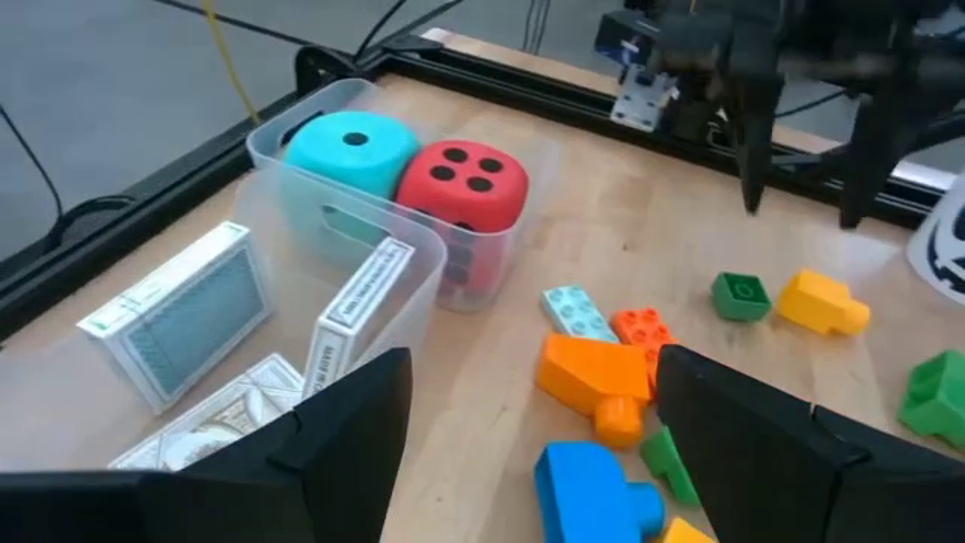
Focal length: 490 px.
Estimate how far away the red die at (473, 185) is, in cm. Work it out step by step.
Actual size ≈ 7.8 cm
Opposite edges: (411, 162), (522, 204)
Apparent size = √((522 - 411)² + (204 - 162)²) = 119 px
Depth = focal length × actual size / apparent size = 490 × 7.8 / 119 = 32.1 cm
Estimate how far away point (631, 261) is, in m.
0.412
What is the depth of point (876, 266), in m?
0.457
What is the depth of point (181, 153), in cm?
188.0
